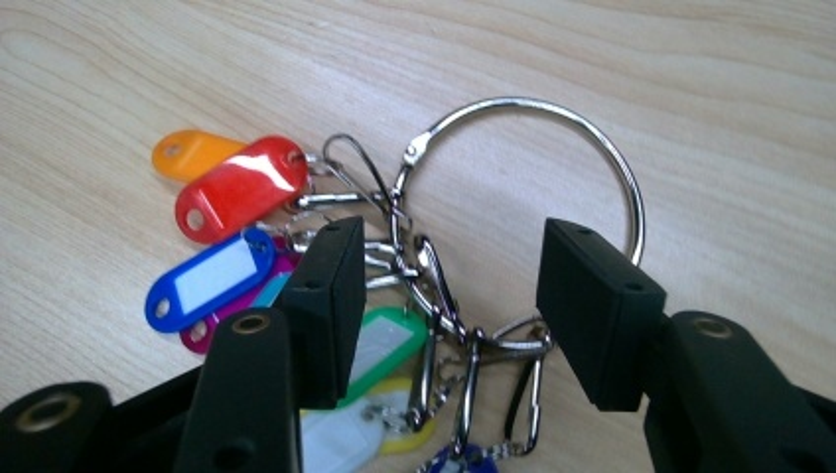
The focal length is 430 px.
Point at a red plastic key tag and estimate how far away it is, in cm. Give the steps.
Location: (259, 178)
Endpoints: (179, 226), (303, 152)
Size in pixels = √((303 − 179)² + (226 − 152)²) = 144 px
Physical size ≈ 4.8 cm
Distance = focal length × physical size / size in pixels = 430 × 4.8 / 144 = 14.3 cm
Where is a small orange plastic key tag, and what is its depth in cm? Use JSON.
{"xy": [190, 152], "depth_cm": 14.6}
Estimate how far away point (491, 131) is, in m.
0.155
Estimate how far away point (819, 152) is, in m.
0.152
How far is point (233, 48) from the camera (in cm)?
16.3
